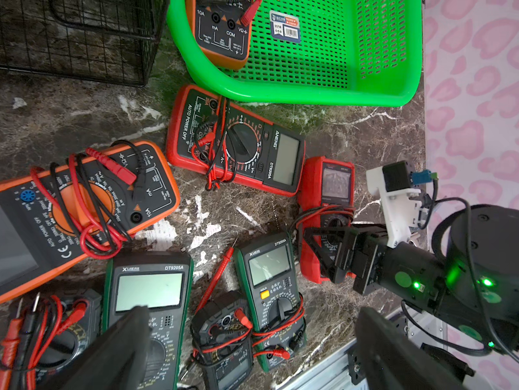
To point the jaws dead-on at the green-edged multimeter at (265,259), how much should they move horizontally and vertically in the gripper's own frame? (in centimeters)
1.7 centimeters to the right and 12.0 centimeters down.

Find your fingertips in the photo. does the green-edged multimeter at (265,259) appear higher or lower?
Higher.

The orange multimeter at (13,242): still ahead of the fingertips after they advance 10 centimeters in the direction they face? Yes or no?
No.

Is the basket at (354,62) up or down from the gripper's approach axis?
Up.

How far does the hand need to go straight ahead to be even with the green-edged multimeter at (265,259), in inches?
6.6 inches.

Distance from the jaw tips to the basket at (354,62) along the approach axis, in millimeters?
388 millimeters.

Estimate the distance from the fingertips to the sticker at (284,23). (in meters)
0.370 meters.

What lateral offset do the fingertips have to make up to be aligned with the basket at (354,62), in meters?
0.183 meters to the right.

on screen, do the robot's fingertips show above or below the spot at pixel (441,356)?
Above.

